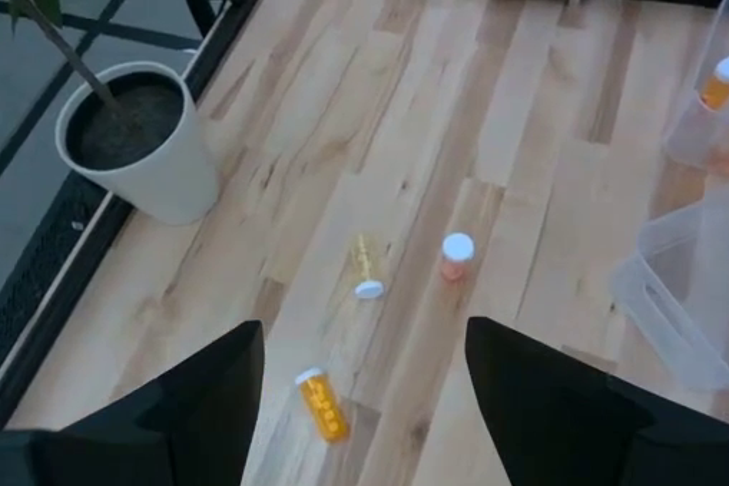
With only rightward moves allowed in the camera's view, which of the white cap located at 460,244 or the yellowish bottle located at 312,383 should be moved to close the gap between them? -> the yellowish bottle
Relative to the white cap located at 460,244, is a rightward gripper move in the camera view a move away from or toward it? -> toward
